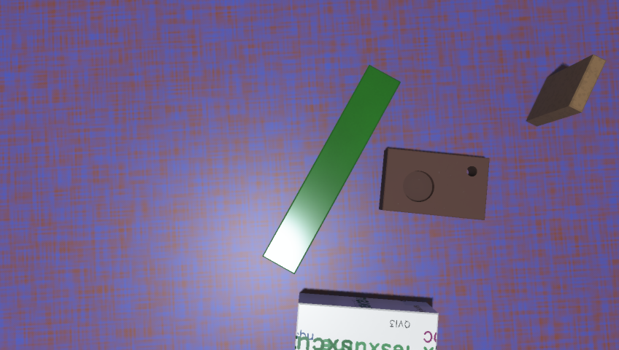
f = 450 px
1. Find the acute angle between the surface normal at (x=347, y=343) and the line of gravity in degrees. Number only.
0
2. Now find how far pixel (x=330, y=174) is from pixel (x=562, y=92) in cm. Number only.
15.2
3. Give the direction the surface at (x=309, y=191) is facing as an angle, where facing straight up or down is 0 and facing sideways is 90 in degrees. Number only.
0
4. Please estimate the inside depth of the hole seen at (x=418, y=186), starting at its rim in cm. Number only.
0.5
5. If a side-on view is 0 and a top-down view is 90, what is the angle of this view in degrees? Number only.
87
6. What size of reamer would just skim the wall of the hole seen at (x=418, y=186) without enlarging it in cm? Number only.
2.1
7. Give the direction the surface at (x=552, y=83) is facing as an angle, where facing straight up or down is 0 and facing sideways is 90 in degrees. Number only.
90
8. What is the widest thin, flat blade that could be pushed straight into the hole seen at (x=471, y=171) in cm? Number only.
0.7
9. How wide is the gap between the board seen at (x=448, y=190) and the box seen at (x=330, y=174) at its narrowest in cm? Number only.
1.5
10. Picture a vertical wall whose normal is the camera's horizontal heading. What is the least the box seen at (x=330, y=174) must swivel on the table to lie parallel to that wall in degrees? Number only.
61
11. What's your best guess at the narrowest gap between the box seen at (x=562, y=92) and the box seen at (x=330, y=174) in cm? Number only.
9.6
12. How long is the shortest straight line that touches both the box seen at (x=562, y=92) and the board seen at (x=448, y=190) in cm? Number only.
4.2
